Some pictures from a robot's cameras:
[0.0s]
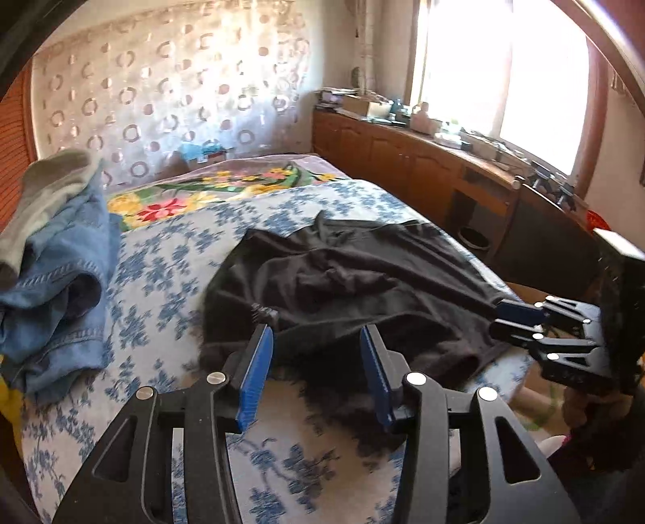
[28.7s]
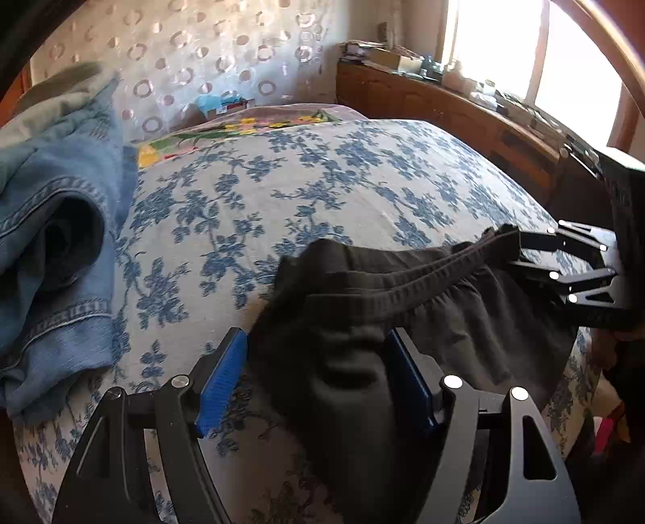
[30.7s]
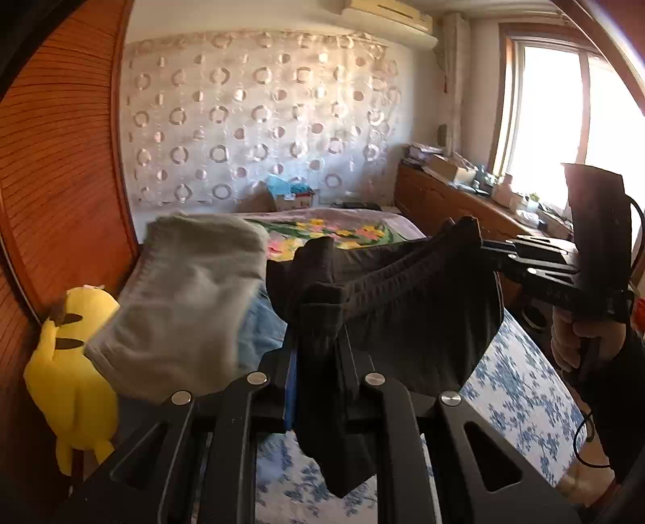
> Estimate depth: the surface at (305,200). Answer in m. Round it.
Roughly 1.82 meters.
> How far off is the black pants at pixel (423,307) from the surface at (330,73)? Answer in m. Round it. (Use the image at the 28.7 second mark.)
Looks like 2.19 meters.
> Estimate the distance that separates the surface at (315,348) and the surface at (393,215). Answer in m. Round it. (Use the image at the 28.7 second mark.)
Close to 0.13 meters.
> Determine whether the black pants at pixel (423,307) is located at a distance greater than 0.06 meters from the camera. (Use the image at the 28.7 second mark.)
Yep.
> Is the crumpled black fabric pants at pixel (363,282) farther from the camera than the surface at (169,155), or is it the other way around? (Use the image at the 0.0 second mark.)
Farther: the surface at (169,155)
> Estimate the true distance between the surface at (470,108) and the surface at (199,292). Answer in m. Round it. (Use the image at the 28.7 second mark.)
roughly 1.47 meters
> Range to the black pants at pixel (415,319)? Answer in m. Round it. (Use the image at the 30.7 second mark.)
Approximately 0.14 meters.
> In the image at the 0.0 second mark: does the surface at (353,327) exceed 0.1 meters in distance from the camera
Yep.
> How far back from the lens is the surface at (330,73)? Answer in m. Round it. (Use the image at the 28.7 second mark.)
It's about 1.57 meters away.
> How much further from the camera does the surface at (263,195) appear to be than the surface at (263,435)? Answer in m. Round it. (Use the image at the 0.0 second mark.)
The surface at (263,195) is 0.26 meters farther back.
